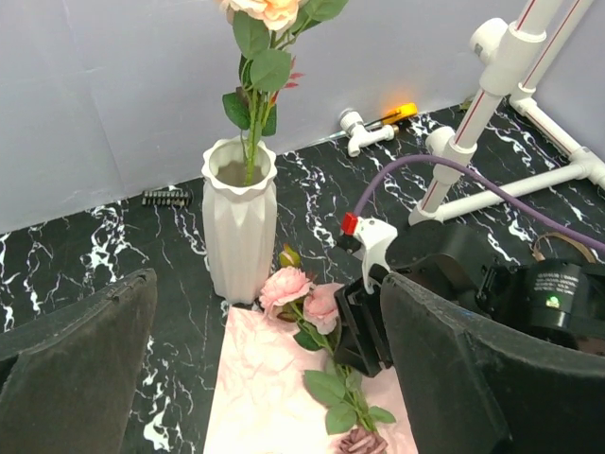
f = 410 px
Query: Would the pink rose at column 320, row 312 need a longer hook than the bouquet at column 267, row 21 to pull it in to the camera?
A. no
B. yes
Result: B
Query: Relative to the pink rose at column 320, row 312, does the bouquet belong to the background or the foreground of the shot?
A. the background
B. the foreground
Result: B
